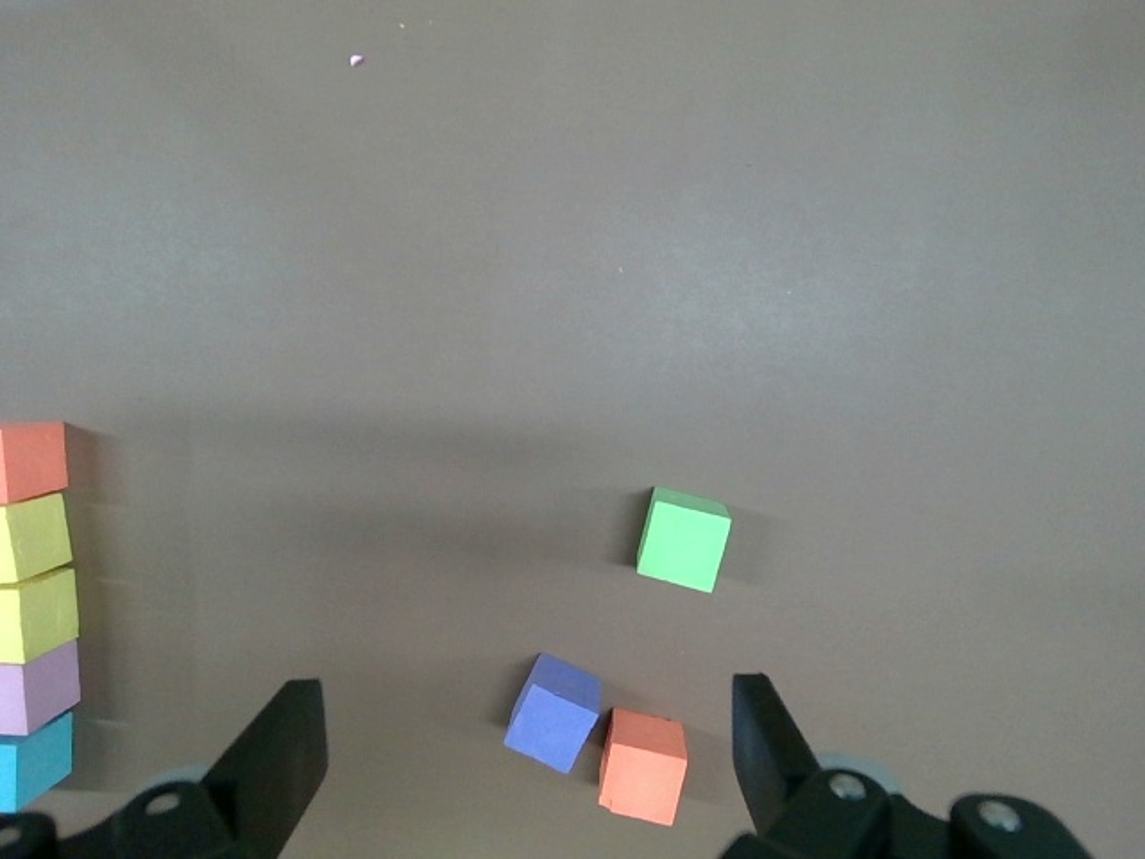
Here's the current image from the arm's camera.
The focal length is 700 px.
Which appears later when sweeping across the photo from right to left, the purple block @ (38,689) or the orange block @ (646,752)? Answer: the purple block
Suppose a robot labels objects in order along a horizontal pass, and the purple block @ (38,689) gets a later label than the orange block @ (646,752). Did it start at the left or right? Answer: right
